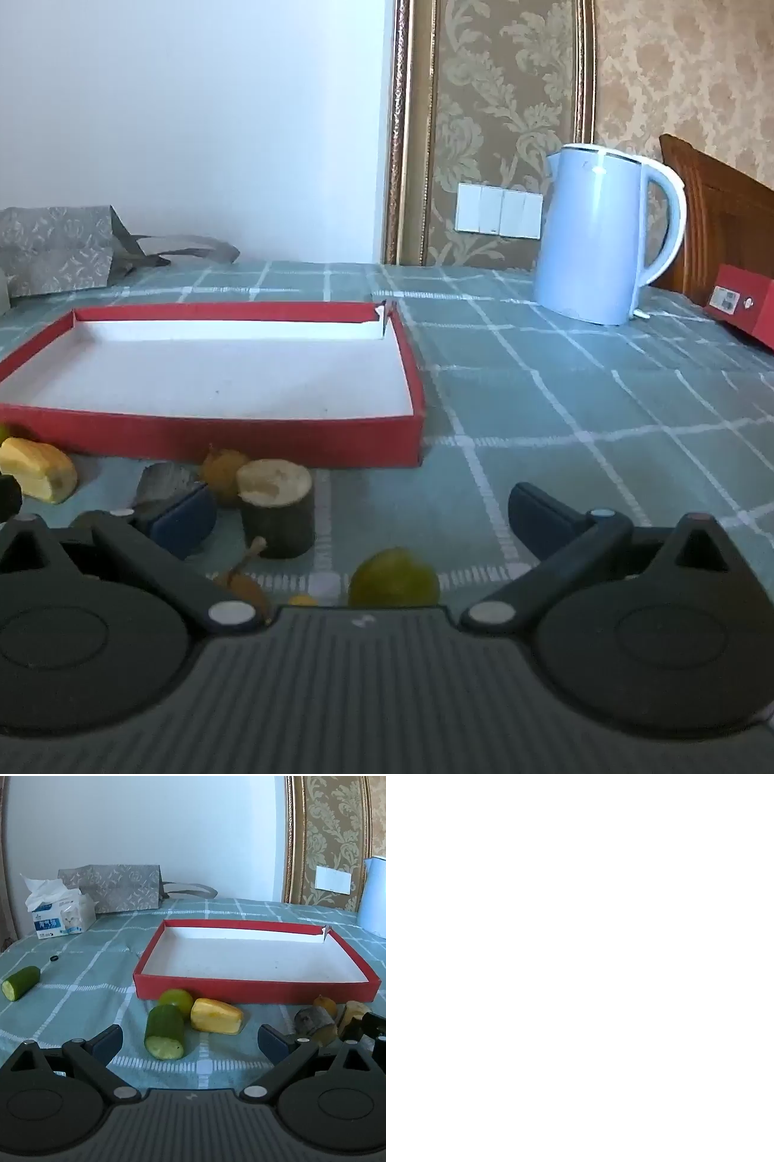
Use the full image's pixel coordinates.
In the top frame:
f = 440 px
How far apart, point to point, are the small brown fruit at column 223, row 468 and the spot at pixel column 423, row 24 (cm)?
roughly 78.4 cm
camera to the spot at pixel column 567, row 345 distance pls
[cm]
roughly 44.8 cm
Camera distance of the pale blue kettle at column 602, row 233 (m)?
roughly 0.500 m
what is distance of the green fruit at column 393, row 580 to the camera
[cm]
roughly 14.7 cm
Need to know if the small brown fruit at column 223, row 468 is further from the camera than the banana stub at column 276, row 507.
yes
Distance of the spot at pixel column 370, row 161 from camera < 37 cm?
no
